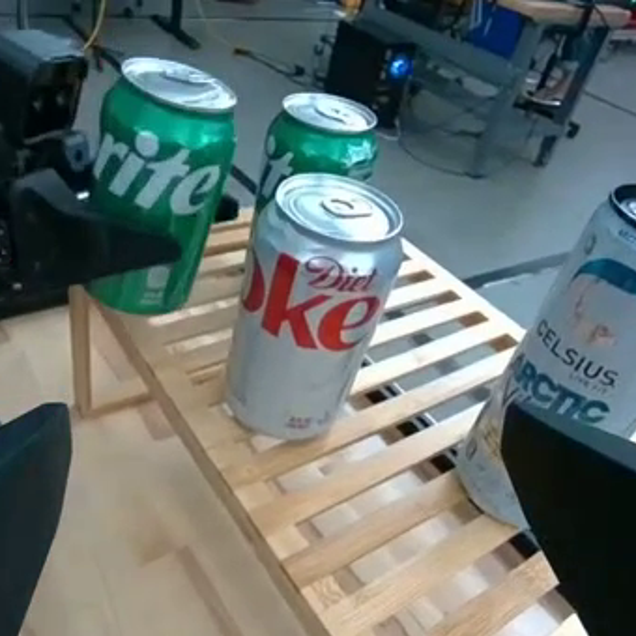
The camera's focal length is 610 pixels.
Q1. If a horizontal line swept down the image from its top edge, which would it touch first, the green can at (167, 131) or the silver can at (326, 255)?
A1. The green can

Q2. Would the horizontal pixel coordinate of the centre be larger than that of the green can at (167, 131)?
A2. Yes

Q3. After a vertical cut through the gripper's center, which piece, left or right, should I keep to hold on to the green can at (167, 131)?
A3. Left

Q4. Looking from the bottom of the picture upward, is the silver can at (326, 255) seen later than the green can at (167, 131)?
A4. No

